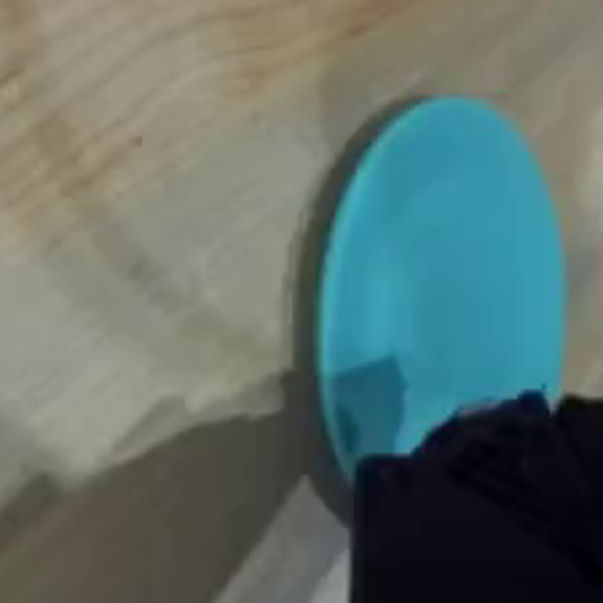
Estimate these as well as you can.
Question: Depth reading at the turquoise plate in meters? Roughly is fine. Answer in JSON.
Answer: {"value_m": 0.25}

